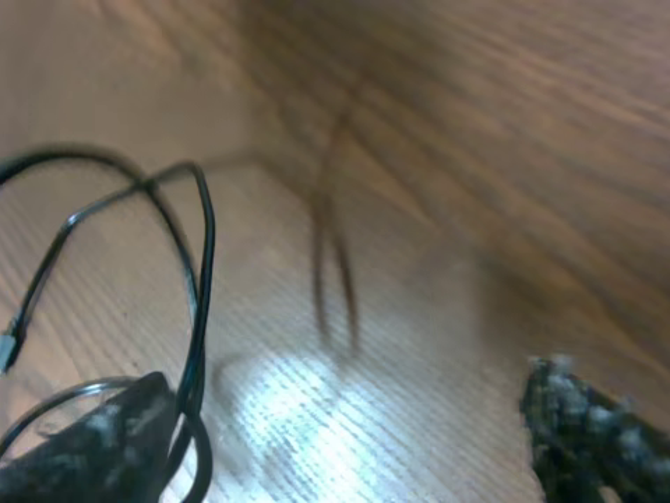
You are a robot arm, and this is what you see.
<question>Check whether the distance from the camera to the surface at (88, 326) exceeds 60 cm.
A: No
B: Yes</question>
<answer>A</answer>
<question>The surface at (363, 373) is how far from the camera?
A: 37 cm
B: 20 cm
C: 11 cm</question>
<answer>B</answer>
<question>How far does the camera sit from the surface at (533, 229)?
A: 19 cm
B: 9 cm</question>
<answer>A</answer>
<question>For this image, determine the depth of the surface at (345, 77).
A: 45 cm
B: 23 cm
C: 12 cm</question>
<answer>B</answer>
